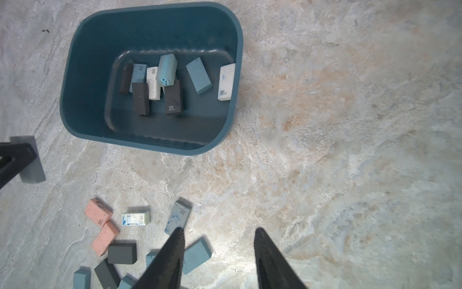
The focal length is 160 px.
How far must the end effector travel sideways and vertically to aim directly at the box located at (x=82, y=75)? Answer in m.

0.208 to the left, then 0.067 up

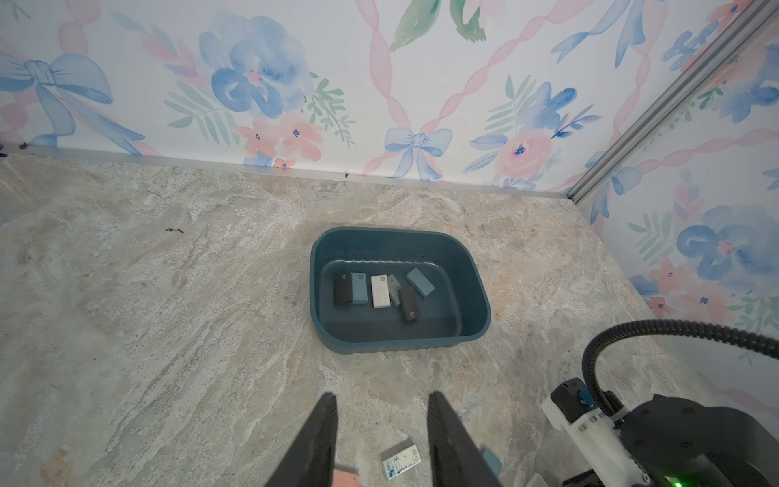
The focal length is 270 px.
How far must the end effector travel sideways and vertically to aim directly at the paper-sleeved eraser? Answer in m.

0.018 to the right, then 0.244 down

